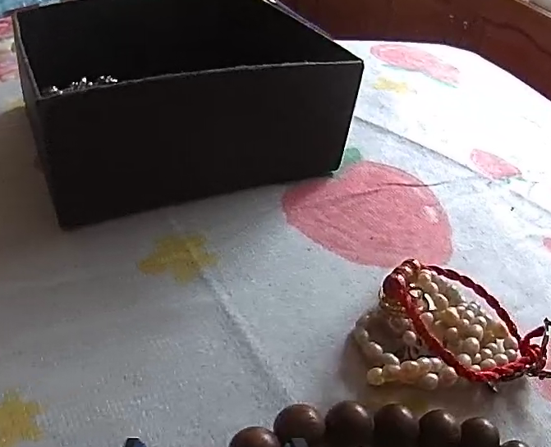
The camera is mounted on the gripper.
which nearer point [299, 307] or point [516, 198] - point [299, 307]
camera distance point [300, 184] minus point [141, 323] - 7 centimetres
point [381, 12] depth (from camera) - 165 centimetres
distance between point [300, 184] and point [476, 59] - 32 centimetres
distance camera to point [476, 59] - 44 centimetres
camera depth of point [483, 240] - 22 centimetres
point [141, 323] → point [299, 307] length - 5 centimetres
